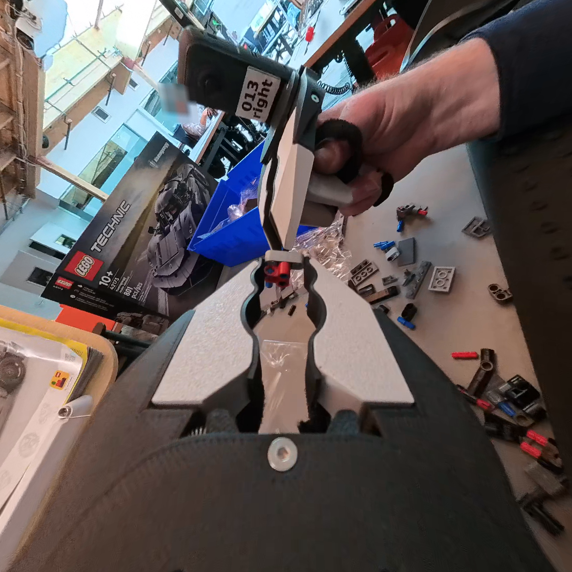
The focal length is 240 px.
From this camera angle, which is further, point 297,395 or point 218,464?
point 297,395

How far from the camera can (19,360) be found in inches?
10.25

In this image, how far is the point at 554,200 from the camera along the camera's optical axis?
0.556ft

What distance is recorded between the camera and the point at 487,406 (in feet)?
0.520

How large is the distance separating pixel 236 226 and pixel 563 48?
35.6 cm

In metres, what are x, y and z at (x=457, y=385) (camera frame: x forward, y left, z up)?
(0.175, -0.123, -0.072)

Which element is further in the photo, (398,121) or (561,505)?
(398,121)

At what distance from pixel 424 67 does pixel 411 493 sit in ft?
0.844

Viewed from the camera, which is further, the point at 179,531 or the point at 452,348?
the point at 452,348

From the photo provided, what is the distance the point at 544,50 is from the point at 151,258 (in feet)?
1.829

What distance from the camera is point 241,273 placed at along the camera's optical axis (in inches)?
4.59

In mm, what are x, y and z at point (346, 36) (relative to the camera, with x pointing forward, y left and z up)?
(1145, -287, 1182)

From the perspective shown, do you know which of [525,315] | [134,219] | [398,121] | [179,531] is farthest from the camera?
[134,219]

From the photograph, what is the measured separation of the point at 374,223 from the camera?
312 mm

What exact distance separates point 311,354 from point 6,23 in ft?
19.359

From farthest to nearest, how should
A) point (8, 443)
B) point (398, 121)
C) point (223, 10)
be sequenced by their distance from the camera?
point (223, 10)
point (8, 443)
point (398, 121)

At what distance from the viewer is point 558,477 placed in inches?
5.05

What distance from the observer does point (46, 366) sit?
0.846ft

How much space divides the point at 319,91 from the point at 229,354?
175 mm

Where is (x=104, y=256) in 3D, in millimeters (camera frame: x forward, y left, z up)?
(429, 324, 53)

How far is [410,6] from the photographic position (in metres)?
1.183

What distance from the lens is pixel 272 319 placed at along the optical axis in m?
0.369

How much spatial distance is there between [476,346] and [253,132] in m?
3.369
